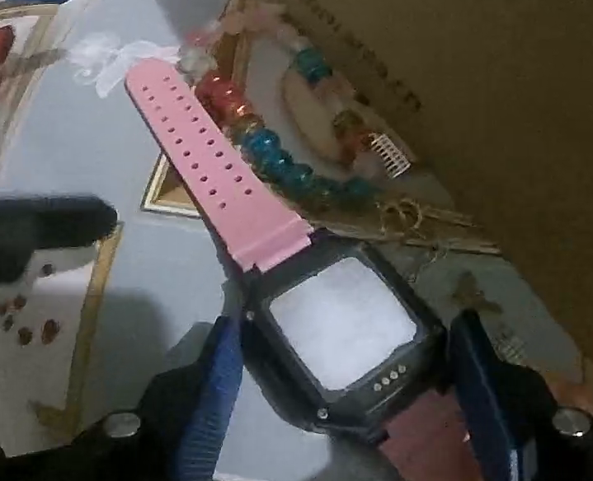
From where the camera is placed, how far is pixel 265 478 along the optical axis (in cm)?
11.4

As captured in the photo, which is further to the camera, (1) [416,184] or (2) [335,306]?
(1) [416,184]

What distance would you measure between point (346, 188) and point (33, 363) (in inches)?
4.38

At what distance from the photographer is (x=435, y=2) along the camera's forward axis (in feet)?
0.357

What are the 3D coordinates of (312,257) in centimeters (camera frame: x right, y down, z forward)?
(0.4, 0.4, 12.7)

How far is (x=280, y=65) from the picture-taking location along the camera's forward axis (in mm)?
187

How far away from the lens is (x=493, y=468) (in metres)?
0.080

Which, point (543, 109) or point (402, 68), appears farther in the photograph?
point (402, 68)

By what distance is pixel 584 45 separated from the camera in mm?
76

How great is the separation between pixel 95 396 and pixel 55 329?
0.084ft

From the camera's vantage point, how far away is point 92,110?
181 millimetres

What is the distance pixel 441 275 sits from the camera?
140 mm

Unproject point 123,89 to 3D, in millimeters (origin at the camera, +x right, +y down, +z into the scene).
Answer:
(-69, -58, 186)

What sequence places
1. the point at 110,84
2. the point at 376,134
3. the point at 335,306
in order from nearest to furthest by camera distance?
the point at 335,306, the point at 376,134, the point at 110,84

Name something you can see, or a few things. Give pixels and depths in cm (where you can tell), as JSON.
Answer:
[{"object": "pink strap", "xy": [216, 161], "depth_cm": 15.6}, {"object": "dark square case", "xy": [349, 342], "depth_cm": 11.4}, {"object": "thin gold chain", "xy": [412, 218]}]

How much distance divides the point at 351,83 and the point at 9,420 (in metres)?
0.162

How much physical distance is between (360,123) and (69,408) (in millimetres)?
130

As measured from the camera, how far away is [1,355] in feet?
0.450
